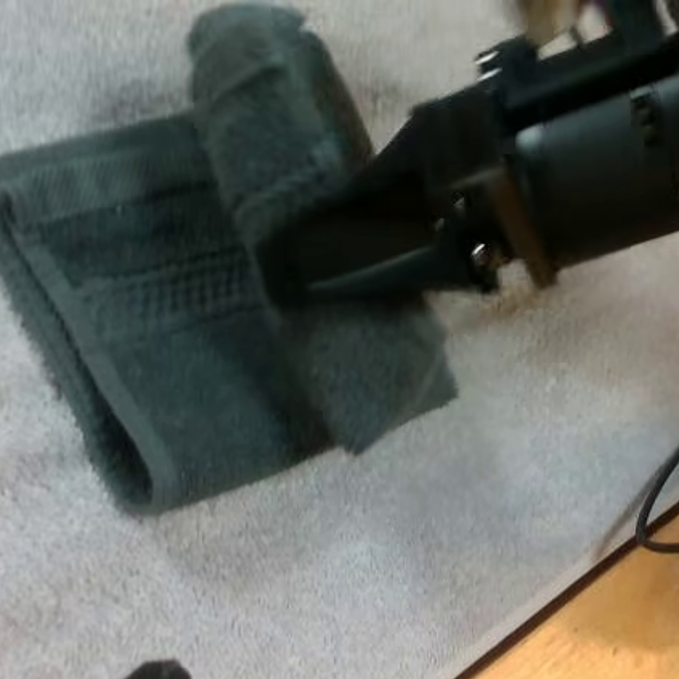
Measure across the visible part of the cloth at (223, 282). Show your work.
Real span ≈ 13.0 cm
Opposite edges: (142, 125), (312, 455)
Apparent span = sqrt((312 - 142)^2 + (455 - 125)^2) = 371 px
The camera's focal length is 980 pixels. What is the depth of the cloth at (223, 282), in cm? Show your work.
Distance = focal length * real span / apparent span = 980 * 13.0 / 371 = 34.3 cm
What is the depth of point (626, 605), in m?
0.41
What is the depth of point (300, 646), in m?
0.33
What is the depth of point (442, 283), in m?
0.28
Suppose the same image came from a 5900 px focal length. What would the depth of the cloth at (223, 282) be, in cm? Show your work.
Distance = focal length * real span / apparent span = 5900 * 13.0 / 371 = 206.7 cm
